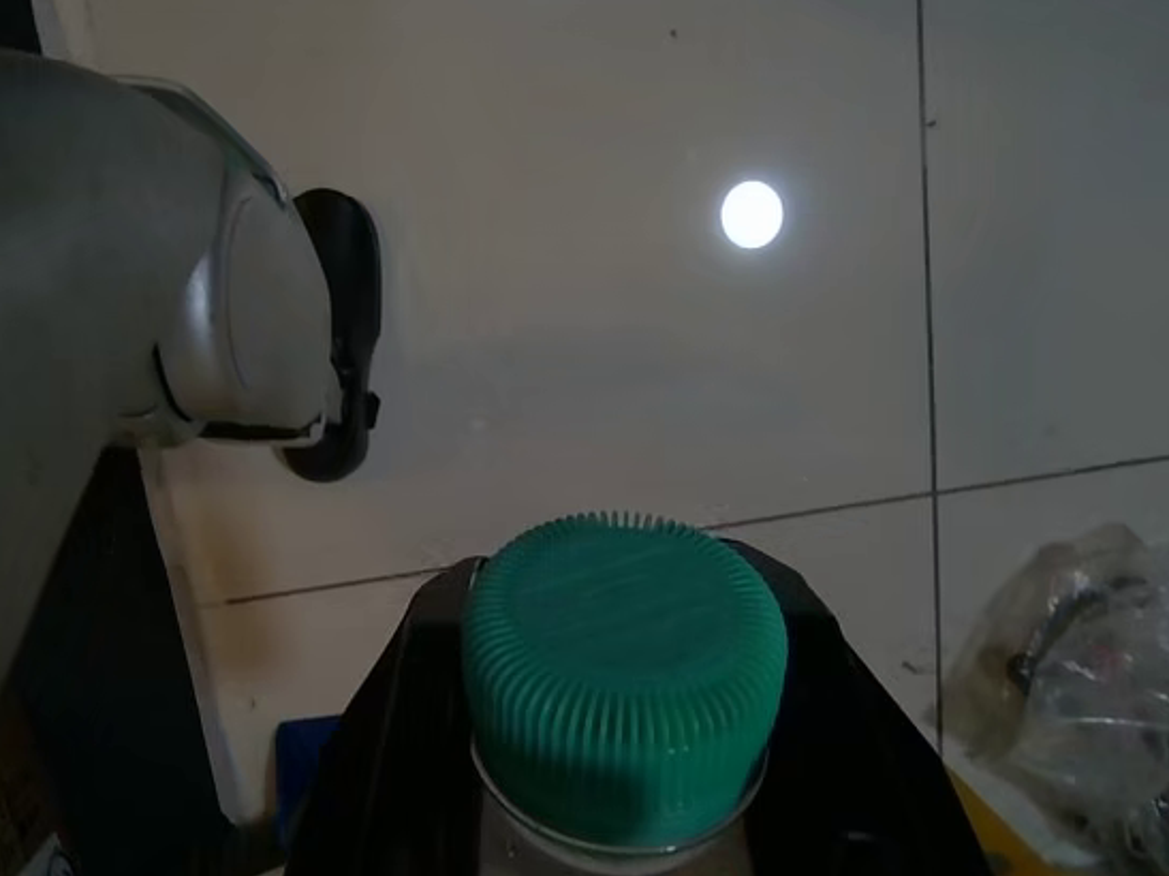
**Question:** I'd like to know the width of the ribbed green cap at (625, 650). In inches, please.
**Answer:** It's about 1.0 inches across.

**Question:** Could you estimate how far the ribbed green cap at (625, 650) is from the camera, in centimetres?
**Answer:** 6.7 centimetres, roughly.

